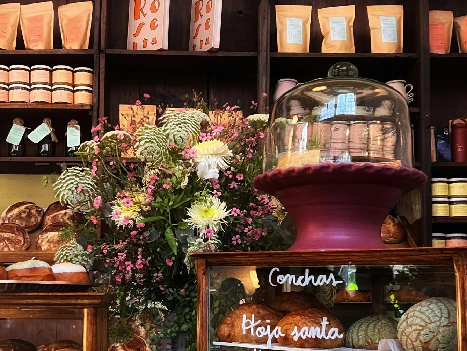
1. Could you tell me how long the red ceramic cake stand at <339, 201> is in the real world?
30 centimetres.
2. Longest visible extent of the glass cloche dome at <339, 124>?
27 centimetres.
